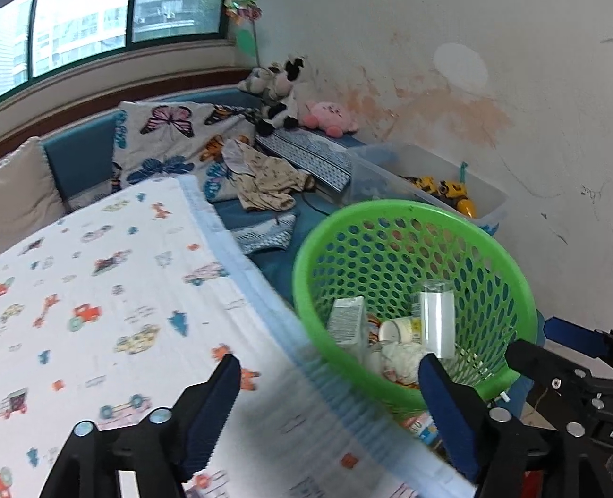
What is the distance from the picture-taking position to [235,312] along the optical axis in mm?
265

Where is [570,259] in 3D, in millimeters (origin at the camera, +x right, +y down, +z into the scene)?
(762, 3, 587)

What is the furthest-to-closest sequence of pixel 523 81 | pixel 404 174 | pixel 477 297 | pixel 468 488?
pixel 404 174
pixel 523 81
pixel 477 297
pixel 468 488

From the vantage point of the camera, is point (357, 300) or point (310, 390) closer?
point (310, 390)

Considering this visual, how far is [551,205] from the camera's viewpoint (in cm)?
60.3

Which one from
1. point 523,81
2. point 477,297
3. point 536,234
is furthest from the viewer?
point 536,234

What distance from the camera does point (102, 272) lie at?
290 mm

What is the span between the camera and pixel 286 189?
3.358 ft

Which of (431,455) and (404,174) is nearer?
(431,455)

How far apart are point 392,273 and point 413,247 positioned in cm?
5.8

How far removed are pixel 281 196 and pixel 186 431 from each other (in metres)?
0.944

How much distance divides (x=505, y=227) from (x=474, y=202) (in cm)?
12.8

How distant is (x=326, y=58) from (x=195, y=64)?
0.964 metres

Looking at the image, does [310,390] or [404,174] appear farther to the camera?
[404,174]

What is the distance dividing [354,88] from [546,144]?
2.451 feet

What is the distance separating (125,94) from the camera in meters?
1.038

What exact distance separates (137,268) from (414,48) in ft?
3.322

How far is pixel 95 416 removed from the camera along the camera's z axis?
0.163 metres

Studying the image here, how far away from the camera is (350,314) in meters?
0.362

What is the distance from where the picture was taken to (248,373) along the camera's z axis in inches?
8.53

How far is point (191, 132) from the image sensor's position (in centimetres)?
99.0

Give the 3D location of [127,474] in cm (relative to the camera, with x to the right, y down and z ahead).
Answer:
(-13.7, 15.7, 13.4)

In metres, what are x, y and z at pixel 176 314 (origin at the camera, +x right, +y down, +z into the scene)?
(-0.126, 0.060, 0.256)
